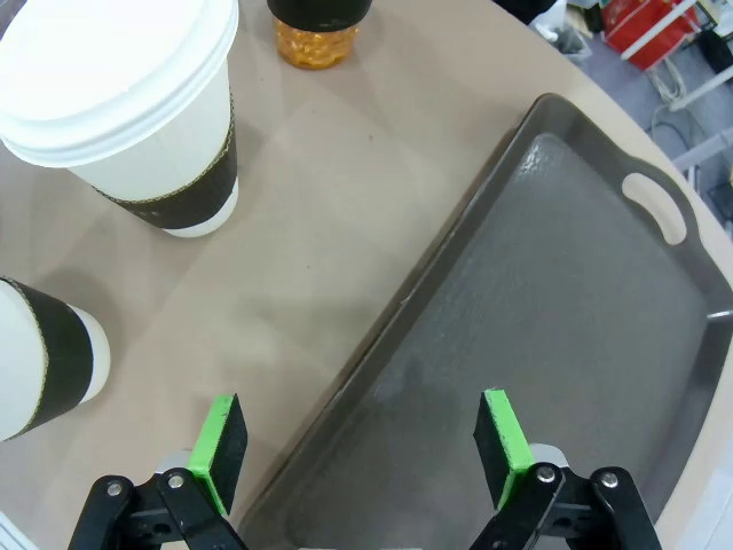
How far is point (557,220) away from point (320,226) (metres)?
0.173 metres

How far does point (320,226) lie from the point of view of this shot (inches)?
10.1 inches

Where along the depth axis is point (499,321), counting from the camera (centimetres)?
26.5 centimetres

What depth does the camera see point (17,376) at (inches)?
4.5 inches

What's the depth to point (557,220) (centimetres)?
28.4 centimetres

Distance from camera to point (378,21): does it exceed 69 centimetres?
no

